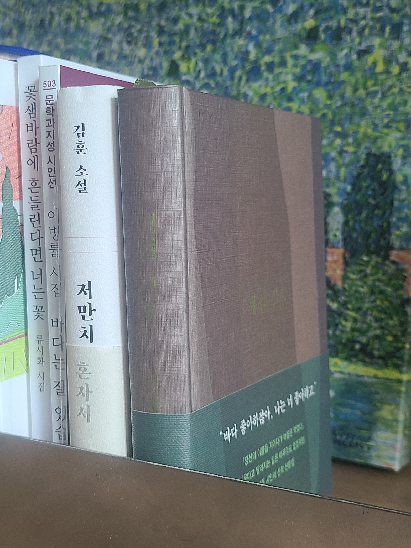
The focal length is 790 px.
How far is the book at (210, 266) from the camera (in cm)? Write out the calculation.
Edges: (218, 96), (230, 476)
Physical size: about 14.7 cm
Apparent size = sqrt((230 - 218)^2 + (476 - 96)^2) = 380 px
Distance from the camera = focal length * physical size / apparent size = 790 * 14.7 / 380 = 30.6 cm
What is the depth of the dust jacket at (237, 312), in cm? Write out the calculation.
Edges: (216, 95), (227, 476)
Physical size: about 14.8 cm
Apparent size = sqrt((227 - 216)^2 + (476 - 95)^2) = 381 px
Distance from the camera = focal length * physical size / apparent size = 790 * 14.8 / 381 = 30.7 cm
